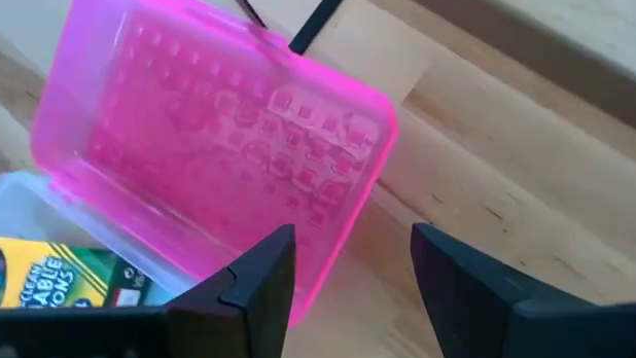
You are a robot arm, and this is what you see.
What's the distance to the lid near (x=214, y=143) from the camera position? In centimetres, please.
Approx. 22 centimetres

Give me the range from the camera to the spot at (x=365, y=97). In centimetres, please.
Approx. 20 centimetres

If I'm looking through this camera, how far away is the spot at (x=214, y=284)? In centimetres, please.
Approx. 7 centimetres

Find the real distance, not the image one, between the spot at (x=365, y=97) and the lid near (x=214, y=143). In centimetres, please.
Approx. 10 centimetres

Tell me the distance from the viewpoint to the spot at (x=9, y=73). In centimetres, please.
Approx. 28 centimetres

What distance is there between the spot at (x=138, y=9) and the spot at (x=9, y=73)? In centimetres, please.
Approx. 13 centimetres

